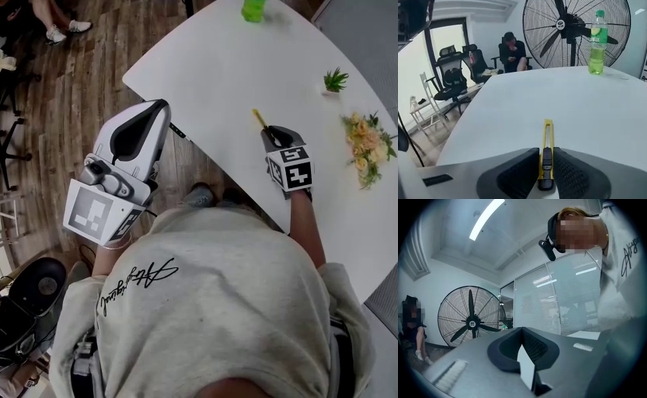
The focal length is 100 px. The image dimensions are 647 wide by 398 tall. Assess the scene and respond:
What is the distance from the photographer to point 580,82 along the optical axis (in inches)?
10.97

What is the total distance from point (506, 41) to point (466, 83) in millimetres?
1042

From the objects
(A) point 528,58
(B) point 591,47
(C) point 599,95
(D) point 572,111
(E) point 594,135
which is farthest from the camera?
(A) point 528,58

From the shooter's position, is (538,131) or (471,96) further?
(471,96)

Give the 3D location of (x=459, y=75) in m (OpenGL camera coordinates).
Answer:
(-1.134, 0.413, -1.720)

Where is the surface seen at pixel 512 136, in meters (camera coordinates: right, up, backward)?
(-0.017, -0.056, -0.151)

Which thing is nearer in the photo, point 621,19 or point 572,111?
point 572,111

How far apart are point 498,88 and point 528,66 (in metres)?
2.018

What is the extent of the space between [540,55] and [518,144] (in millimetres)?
823

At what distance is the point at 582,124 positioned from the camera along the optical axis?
13.8 centimetres

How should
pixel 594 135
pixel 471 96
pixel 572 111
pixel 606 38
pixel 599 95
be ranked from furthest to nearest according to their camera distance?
1. pixel 471 96
2. pixel 606 38
3. pixel 599 95
4. pixel 572 111
5. pixel 594 135

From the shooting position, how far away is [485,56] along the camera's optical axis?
2.329m

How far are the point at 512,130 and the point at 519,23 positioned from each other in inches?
109.95

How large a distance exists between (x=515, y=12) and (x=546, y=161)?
3.020 m

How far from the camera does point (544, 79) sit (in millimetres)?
339

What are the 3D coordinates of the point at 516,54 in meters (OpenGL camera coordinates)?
(-0.142, 0.850, -1.843)

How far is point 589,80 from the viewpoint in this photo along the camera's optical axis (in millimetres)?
283

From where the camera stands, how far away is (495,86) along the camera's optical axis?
35.6 cm

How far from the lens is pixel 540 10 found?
59.4cm

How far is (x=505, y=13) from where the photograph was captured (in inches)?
90.65

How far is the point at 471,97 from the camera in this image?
2.229 meters

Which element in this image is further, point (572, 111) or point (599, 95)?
point (599, 95)

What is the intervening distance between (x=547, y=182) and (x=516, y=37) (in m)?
2.873
